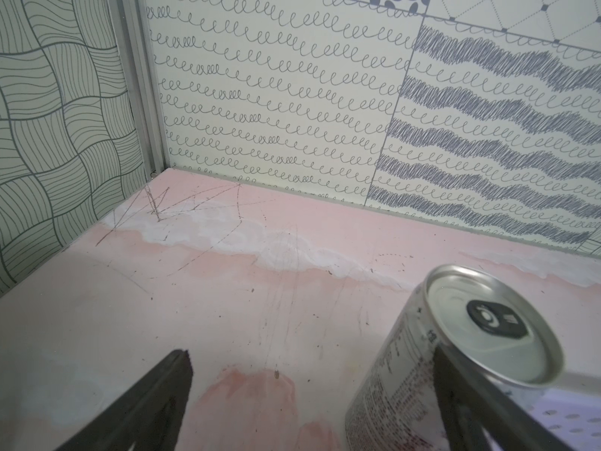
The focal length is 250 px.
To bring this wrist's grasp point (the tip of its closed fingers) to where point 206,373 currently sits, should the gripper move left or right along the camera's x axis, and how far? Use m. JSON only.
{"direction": "left", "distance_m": 0.081}

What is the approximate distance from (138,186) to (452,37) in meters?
0.545

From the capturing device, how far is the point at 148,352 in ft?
0.719

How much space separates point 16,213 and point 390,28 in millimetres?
491

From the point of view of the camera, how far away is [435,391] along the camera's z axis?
0.330 feet

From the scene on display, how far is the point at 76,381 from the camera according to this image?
19.8cm

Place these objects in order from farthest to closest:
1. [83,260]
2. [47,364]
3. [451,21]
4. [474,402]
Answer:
[451,21]
[83,260]
[47,364]
[474,402]

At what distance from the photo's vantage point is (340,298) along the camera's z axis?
0.287 metres

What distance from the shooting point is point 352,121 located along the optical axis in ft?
1.315

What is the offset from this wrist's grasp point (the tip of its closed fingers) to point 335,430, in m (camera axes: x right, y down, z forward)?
(0.022, 0.096, 0.096)

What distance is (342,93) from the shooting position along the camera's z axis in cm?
38.1

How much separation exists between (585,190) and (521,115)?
0.184 meters

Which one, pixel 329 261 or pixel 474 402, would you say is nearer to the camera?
pixel 474 402

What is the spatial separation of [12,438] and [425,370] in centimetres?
25.3

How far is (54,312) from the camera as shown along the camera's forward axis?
0.235m

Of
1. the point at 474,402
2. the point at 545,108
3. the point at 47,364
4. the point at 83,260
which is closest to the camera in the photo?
the point at 474,402

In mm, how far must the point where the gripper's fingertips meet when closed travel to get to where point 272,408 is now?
135

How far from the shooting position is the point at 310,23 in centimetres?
34.1

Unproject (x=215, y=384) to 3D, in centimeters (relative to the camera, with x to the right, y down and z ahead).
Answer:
(-6.7, 11.8, 20.7)

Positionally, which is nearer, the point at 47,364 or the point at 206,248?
the point at 47,364

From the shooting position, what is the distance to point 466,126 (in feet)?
1.238

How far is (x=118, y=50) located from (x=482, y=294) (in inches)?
19.89

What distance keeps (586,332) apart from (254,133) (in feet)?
1.731

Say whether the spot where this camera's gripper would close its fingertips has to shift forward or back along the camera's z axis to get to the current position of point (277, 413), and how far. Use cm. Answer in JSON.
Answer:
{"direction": "forward", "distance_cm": 10.1}

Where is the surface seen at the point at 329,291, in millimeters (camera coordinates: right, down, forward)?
(34, 71, 292)

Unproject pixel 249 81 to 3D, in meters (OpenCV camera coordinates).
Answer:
(-0.078, -0.210, 0.394)
